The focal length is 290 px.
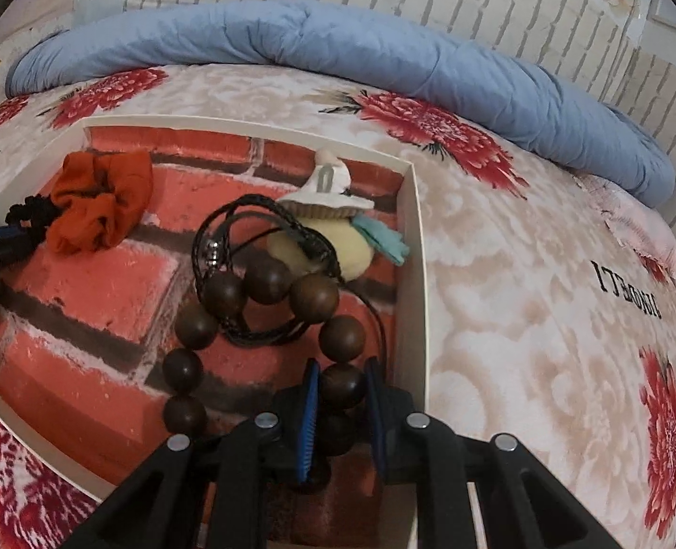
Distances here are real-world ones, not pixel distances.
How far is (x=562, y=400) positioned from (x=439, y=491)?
0.16 m

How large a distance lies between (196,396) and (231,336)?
3.3 cm

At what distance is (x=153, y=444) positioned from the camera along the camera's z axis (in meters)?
0.09

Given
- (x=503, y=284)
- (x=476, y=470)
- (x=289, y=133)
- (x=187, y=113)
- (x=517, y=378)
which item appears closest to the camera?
(x=476, y=470)

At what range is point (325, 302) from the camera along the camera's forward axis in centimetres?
11.5

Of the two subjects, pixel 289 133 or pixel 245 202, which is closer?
pixel 245 202

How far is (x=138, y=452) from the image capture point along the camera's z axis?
0.09m

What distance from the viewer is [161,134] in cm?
20.0

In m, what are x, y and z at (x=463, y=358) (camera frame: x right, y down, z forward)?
(0.069, 0.046, 0.146)

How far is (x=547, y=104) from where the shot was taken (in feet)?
1.29

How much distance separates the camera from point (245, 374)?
0.400 feet

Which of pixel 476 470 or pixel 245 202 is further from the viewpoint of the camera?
pixel 245 202

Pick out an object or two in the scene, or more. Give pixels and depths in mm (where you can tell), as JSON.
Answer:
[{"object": "pale round stone", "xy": [343, 254], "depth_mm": 135}, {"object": "black braided cord", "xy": [244, 215]}, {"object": "bedspread", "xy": [504, 310], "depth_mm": 170}, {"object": "rolled blue quilt", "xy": [339, 44], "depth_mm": 386}, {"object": "brown bead bracelet", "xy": [269, 276]}, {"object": "teal tassel", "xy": [381, 239], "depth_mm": 144}]

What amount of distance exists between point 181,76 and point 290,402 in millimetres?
529

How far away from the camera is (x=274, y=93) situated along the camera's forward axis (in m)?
0.33

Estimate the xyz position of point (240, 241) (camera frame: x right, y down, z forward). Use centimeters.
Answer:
(-5.7, -2.0, 16.4)

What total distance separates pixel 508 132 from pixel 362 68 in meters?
0.30

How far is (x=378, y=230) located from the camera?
145mm
